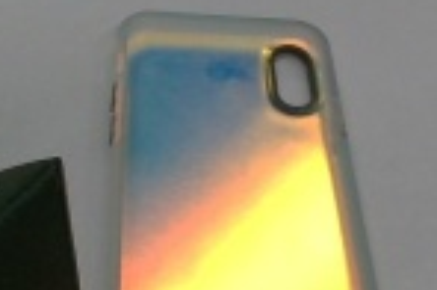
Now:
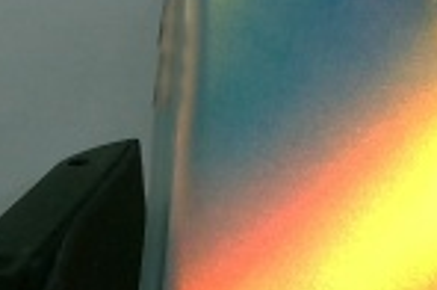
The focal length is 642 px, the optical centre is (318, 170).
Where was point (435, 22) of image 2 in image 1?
[266, 108]
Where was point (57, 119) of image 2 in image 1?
[43, 152]
